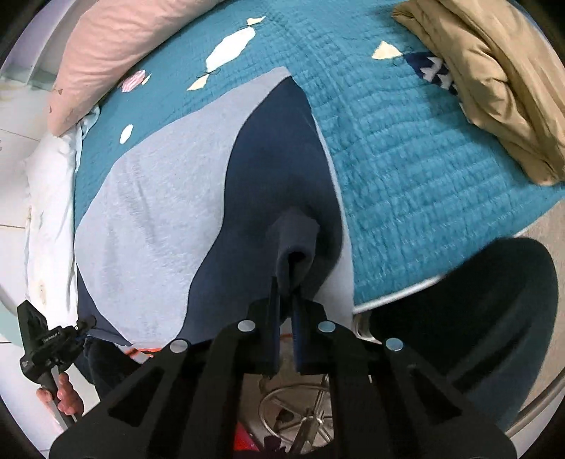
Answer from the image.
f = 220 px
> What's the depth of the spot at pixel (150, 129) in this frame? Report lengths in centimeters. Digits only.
26
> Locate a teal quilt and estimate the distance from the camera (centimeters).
(405, 159), 15 cm
